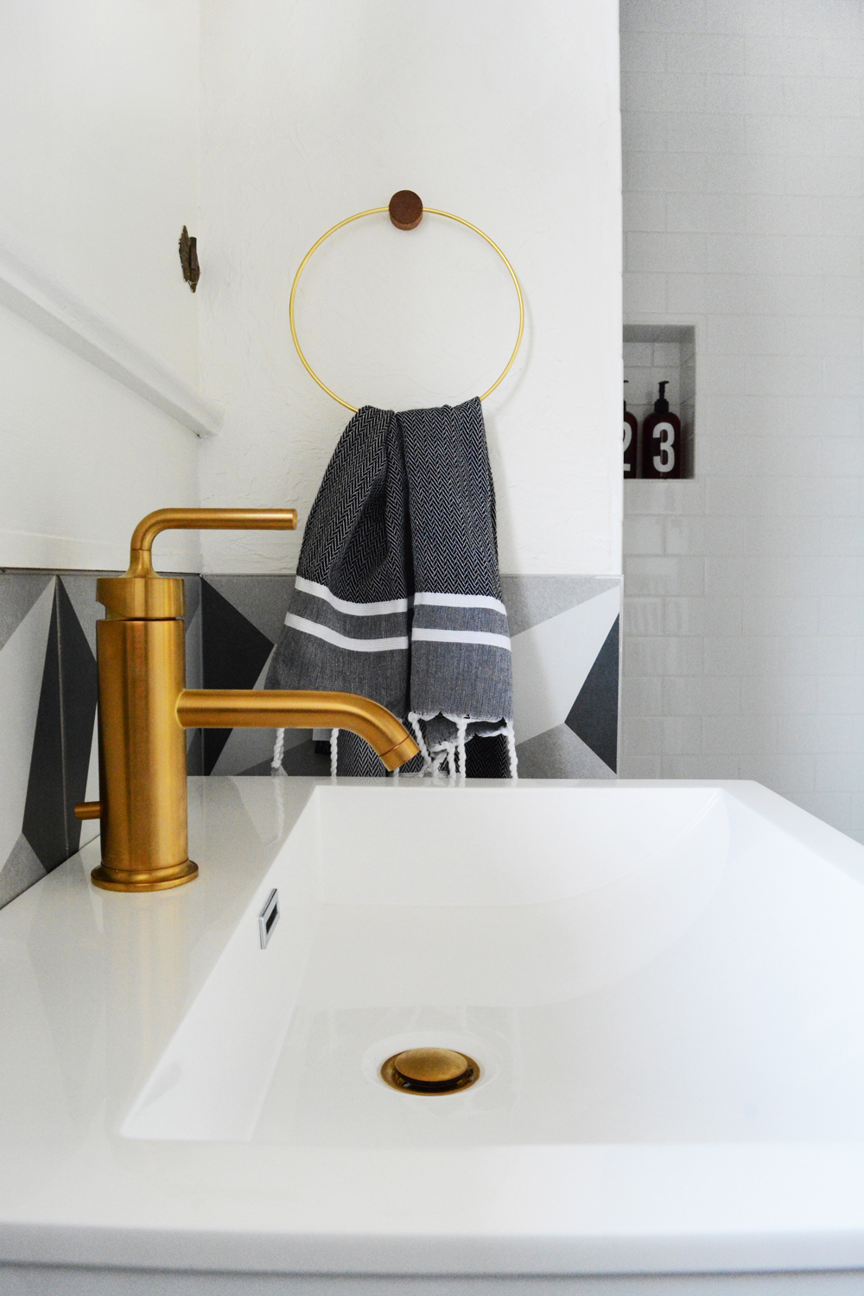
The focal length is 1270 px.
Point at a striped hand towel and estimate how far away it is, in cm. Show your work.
Location: (407, 591)
Opposite edges: (389, 409), (422, 770)
Span in pixels = √((422 - 389)² + (770 - 409)²) = 363 px
Real span ≈ 35.2 cm
Depth = focal length × real span / span in pixels = 1270 × 35.2 / 363 = 123.2 cm
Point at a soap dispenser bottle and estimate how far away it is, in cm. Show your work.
Location: (662, 440)
Opposite edges: (661, 476), (662, 383)
Span in pixels = √((662 - 661)² + (476 - 383)²) = 93 px
Real span ≈ 15.9 cm
Depth = focal length × real span / span in pixels = 1270 × 15.9 / 93 = 217.1 cm
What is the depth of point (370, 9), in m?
1.33
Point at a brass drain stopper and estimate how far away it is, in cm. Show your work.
Location: (430, 1070)
Opposite edges: (381, 1070), (479, 1070)
Span in pixels = 479 - 381 = 98 px
Real span ≈ 6.1 cm
Depth = focal length × real span / span in pixels = 1270 × 6.1 / 98 = 79.1 cm
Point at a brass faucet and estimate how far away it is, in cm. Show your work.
Location: (179, 708)
Opposite edges: (142, 889), (225, 508)
Span in pixels = √((225 - 142)² + (889 - 508)²) = 390 px
Real span ≈ 25.8 cm
Depth = focal length × real span / span in pixels = 1270 × 25.8 / 390 = 84.0 cm
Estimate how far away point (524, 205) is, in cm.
132.9
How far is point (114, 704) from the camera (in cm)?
84.0
